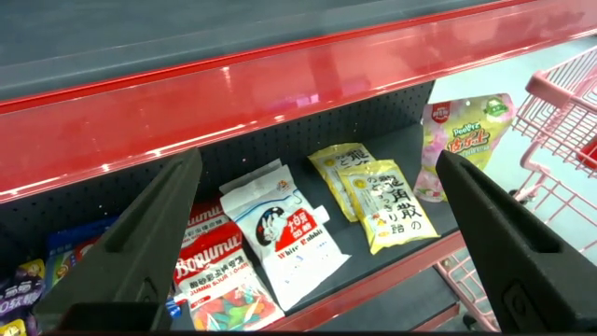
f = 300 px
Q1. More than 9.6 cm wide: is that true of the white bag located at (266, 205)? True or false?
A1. true

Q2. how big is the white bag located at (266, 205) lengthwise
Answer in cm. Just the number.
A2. 21.5

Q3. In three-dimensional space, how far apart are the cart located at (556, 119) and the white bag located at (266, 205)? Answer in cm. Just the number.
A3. 54.1

